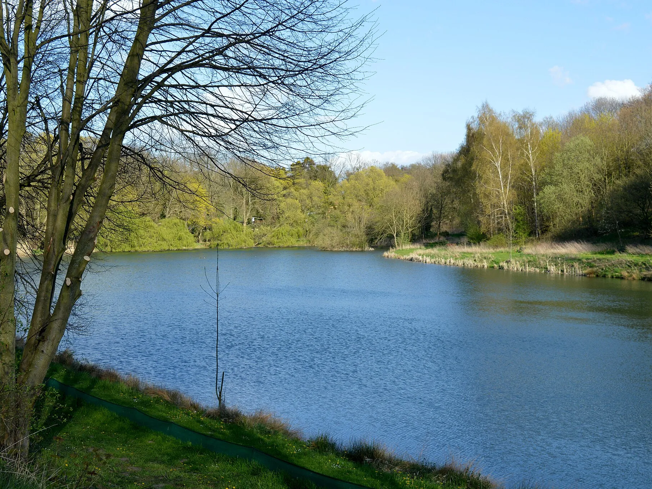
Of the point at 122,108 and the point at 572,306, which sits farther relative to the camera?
the point at 572,306

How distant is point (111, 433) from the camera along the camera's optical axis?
5929 millimetres

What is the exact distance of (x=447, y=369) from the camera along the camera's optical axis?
11.7m

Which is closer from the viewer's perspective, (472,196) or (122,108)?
(122,108)

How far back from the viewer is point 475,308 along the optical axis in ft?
62.9

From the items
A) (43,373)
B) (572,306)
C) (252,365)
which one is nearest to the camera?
(43,373)

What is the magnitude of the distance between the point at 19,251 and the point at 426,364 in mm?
12680

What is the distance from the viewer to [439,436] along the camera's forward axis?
8.16 metres

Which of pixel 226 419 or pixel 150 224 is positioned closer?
pixel 226 419

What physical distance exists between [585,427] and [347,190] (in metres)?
42.3

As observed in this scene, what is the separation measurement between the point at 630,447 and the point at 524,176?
3423 cm

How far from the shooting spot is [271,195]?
518cm

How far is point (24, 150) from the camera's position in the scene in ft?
18.8

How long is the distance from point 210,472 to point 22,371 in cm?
196

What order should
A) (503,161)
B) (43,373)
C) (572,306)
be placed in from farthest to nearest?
(503,161) > (572,306) > (43,373)

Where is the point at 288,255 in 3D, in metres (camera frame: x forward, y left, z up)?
(42.85, 2.92, -0.86)

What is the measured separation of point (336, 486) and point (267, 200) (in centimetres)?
260

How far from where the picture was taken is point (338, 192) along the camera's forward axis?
166ft

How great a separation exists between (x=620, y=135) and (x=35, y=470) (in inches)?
1480

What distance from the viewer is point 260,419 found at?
746 cm

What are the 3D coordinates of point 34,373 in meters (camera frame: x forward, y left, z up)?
(3.87, 2.08, -0.93)

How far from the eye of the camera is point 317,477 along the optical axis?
4.71m

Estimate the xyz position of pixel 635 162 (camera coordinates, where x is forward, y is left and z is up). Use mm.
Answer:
(32129, -17906, 4774)
